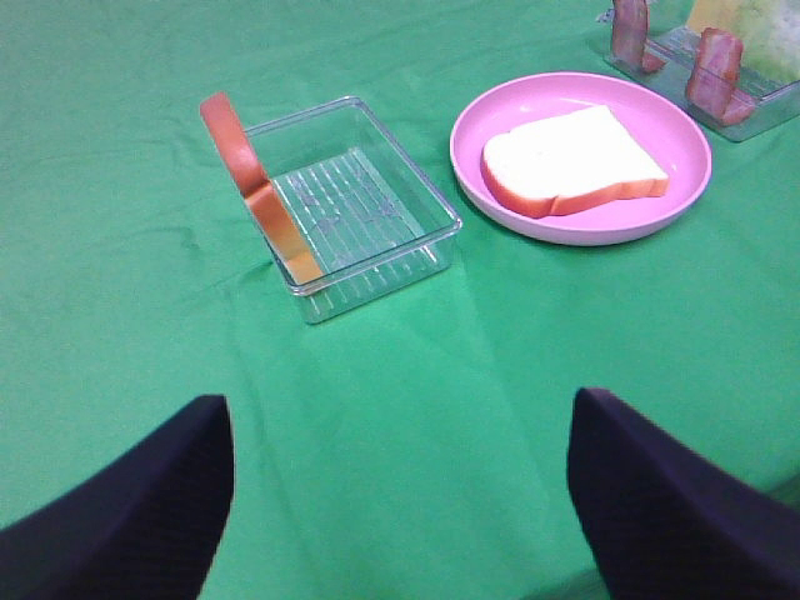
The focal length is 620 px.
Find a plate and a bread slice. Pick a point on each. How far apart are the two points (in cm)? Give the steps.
Plate: pixel (659, 125), depth: about 54.7 cm
Bread slice: pixel (570, 163), depth: about 50.9 cm
Offset in the image plane: about 9.6 cm
Depth offset = 54.7 - 50.9 = 3.8 cm
Straight-line distance = sqrt(offset in the image plane^2 + depth offset^2) = sqrt(9.6^2 + 3.8^2) = 10.3 cm
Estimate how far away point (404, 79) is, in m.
0.654
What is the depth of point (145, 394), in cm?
41.5
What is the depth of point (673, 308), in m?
0.439
